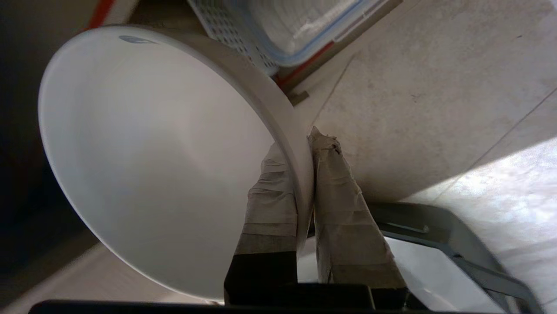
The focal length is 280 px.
Operator: In this picture, how far from the camera is the dish @ column 152, row 152? Round it.
Robot: 13 cm
Operator: distance from camera to pixel column 151, row 247? Round it.
Robot: 12 cm
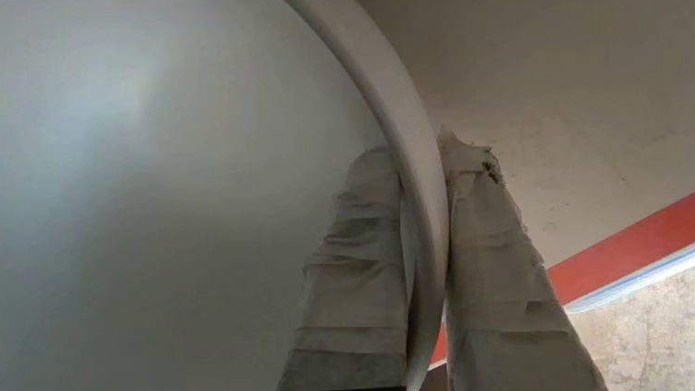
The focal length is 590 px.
Operator: In this picture, how far from the camera is pixel column 615, row 359? Round it.
Robot: 63 cm
Operator: distance from camera to pixel column 639, row 109? Round it.
Robot: 11 cm
